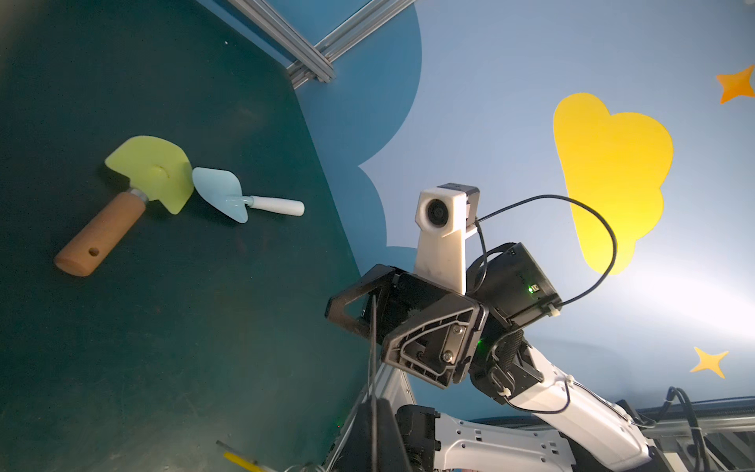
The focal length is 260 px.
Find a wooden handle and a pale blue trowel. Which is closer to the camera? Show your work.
Wooden handle: at (82, 254), depth ≈ 20.5 cm
Pale blue trowel: at (216, 184), depth ≈ 34.5 cm
Depths: 20.5 < 34.5
Closer: wooden handle
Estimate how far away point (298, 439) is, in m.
0.37
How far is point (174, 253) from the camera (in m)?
0.29
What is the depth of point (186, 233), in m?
0.30
